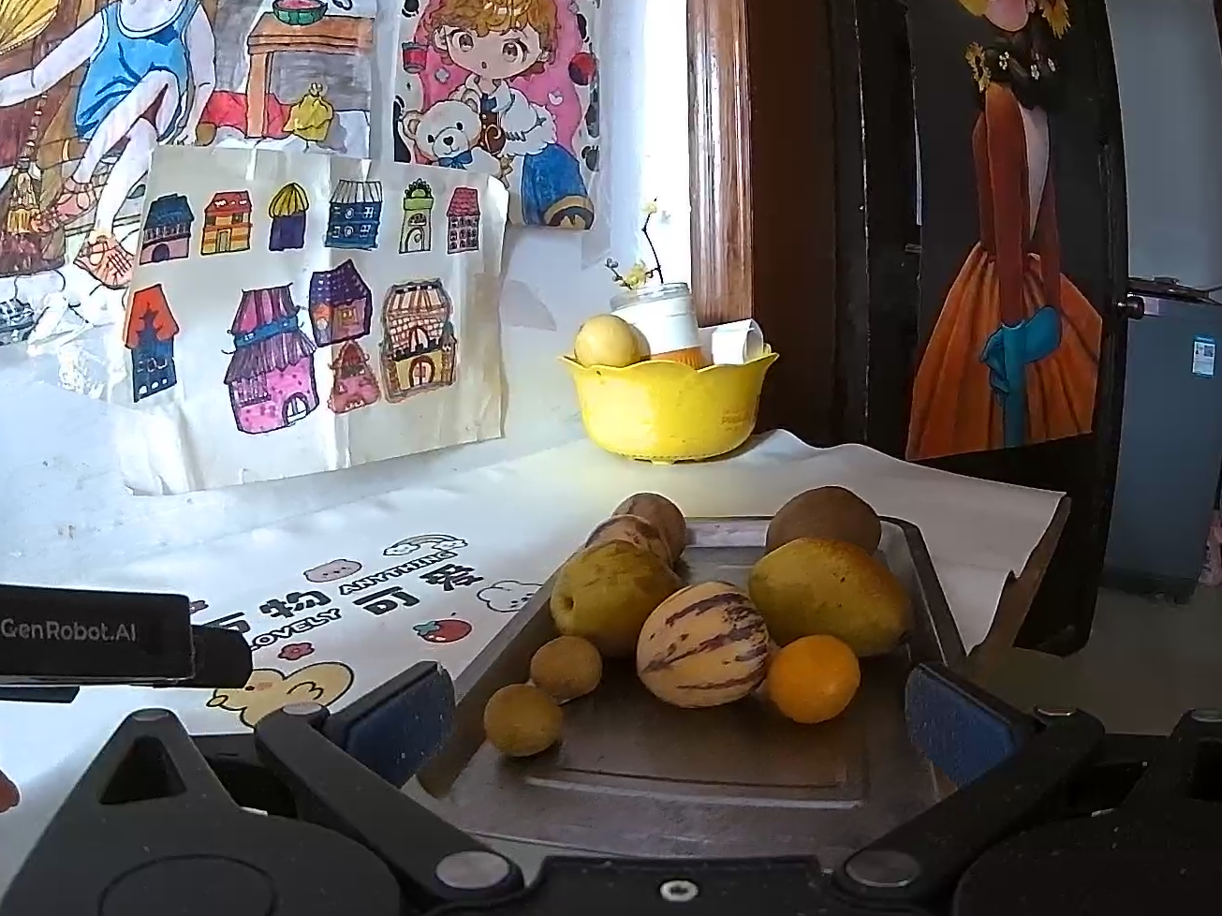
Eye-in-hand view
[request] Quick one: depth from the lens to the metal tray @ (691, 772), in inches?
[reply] It's roughly 9.1 in from the lens.
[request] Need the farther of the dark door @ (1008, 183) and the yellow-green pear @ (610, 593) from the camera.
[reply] The dark door is further away.
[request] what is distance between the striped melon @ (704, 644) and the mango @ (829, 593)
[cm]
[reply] It comes to 5.8 cm.
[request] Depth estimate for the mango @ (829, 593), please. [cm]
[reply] It's about 27.3 cm away.
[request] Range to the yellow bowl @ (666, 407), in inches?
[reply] The depth is 23.9 in.
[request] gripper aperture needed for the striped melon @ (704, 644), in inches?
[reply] Maybe 2.0 in.
